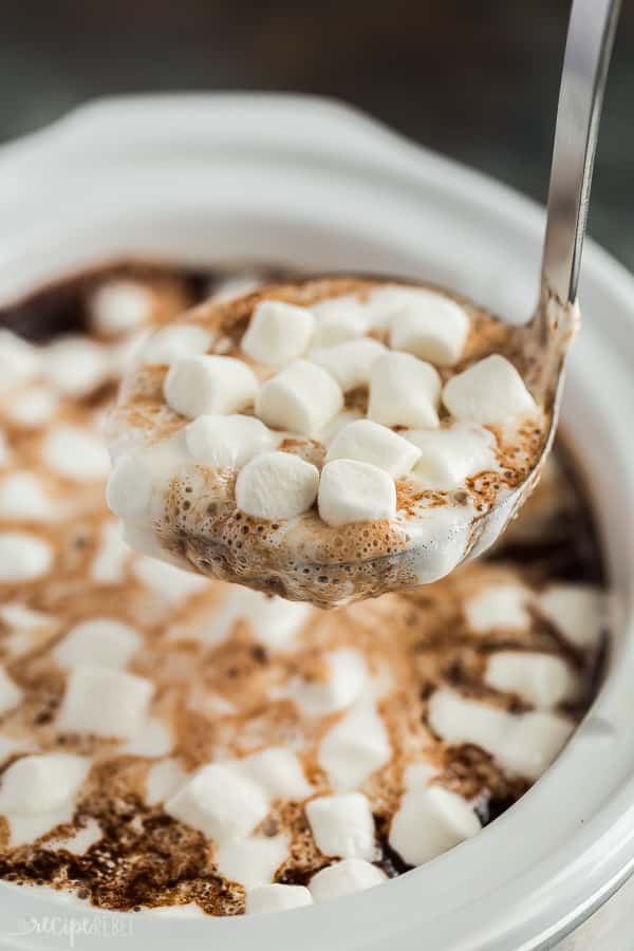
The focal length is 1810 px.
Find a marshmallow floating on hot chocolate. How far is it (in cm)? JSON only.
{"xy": [209, 385], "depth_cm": 30.5}
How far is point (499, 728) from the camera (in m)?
0.333
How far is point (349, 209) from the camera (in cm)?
41.1
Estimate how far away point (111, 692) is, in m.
0.332
